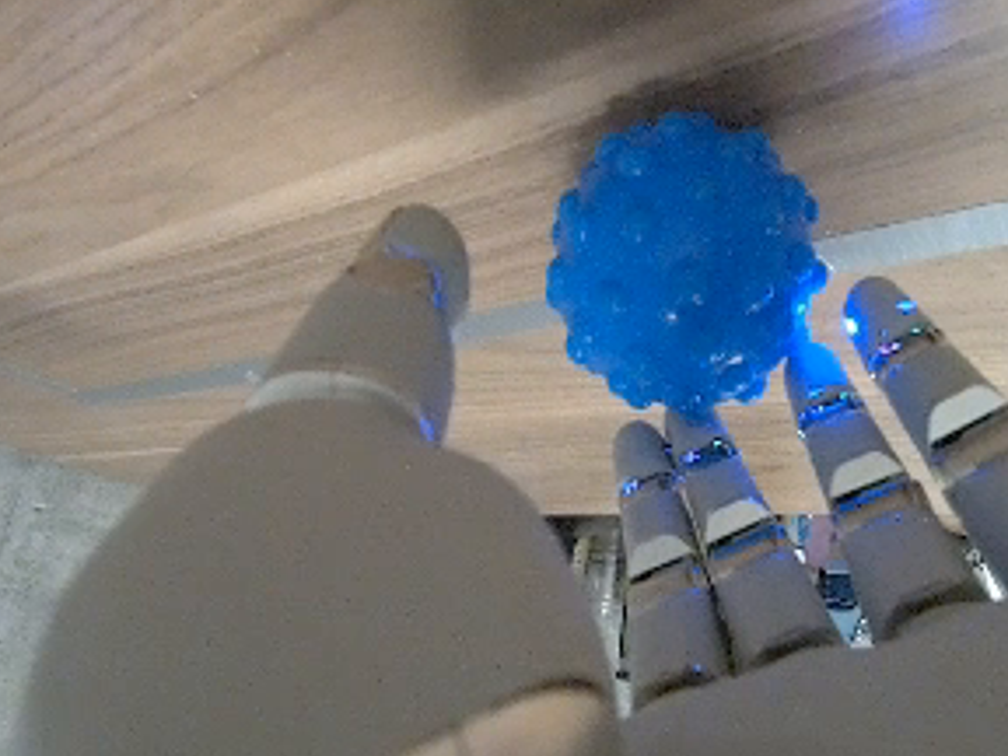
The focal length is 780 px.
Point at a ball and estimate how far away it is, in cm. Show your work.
Position in the image: (684, 257)
Edge pixels: (548, 286), (818, 246)
Apparent size = √((818 - 548)² + (286 - 246)²) = 273 px
Real size ≈ 6.2 cm
Depth = focal length · real size / apparent size = 780 · 6.2 / 273 = 17.7 cm
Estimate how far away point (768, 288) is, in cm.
16.7
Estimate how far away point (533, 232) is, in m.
0.25
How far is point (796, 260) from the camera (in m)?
0.17
